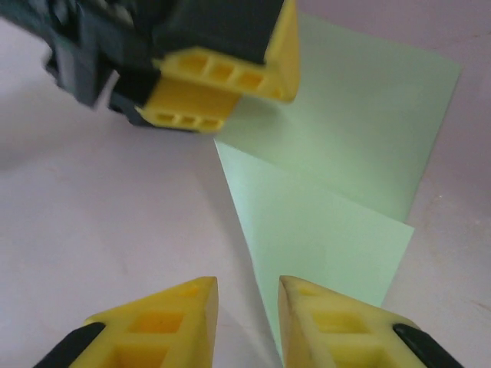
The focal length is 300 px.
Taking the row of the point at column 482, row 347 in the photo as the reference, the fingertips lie above it.
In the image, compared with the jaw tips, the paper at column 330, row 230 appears higher.
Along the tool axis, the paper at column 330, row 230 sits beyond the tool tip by 5.3 cm.
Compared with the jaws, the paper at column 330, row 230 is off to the right.
